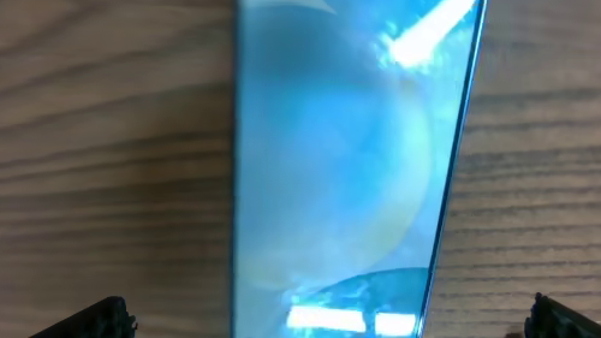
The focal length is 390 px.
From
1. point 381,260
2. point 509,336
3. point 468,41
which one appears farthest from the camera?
point 509,336

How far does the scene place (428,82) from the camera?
0.387 feet

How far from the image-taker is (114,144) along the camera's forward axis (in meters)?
0.14

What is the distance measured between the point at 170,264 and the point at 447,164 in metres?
0.11

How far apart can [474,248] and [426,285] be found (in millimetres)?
25

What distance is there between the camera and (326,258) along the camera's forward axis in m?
0.14

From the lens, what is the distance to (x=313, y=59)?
11.9cm

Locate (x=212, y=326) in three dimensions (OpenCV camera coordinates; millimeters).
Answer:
(-37, 66, 162)

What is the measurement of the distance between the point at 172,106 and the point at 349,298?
9.3cm

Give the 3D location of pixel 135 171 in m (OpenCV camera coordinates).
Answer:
(-0.060, 0.001, 0.146)

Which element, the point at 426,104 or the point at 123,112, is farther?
the point at 123,112

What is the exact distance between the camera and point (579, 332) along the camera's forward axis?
73mm

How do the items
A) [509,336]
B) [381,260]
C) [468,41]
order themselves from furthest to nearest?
[509,336], [381,260], [468,41]

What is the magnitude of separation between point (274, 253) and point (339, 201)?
0.099 feet

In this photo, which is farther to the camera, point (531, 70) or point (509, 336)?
point (509, 336)

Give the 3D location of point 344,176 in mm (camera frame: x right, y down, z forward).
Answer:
(14, 2, 127)

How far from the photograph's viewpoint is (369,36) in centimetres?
11.6

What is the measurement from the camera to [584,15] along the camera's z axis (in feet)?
0.40

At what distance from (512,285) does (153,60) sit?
0.518ft

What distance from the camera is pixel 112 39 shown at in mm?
134

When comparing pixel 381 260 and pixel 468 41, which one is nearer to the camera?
pixel 468 41

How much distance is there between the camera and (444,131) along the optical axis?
12.2cm

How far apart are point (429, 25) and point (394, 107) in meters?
0.03
